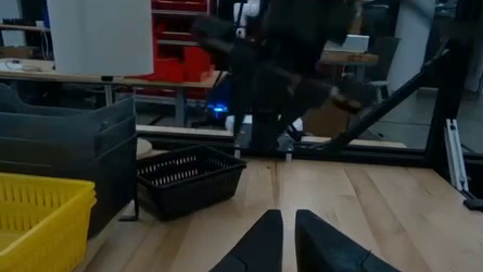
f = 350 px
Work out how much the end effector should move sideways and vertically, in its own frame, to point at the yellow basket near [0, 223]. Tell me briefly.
Go 269 mm left and 113 mm down.

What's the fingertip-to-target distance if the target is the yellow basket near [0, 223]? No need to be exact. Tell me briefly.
I estimate 357 mm.

